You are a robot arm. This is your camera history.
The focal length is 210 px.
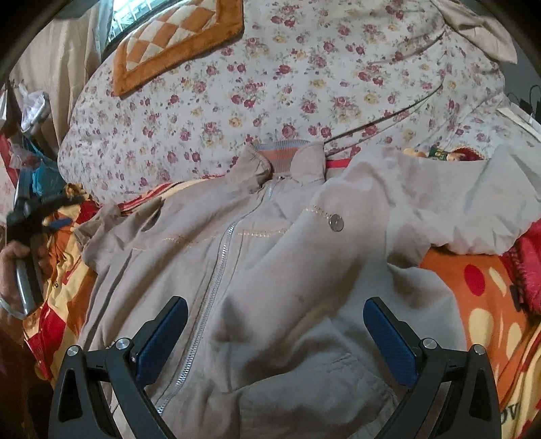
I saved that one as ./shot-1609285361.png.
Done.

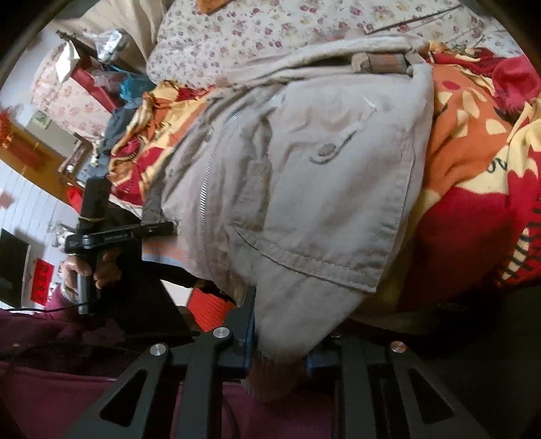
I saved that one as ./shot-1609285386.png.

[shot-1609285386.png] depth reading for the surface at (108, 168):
57 cm
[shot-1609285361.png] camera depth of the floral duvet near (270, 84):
32 cm
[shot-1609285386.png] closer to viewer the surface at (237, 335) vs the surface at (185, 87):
The surface at (237, 335)
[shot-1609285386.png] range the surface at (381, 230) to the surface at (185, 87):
95 cm
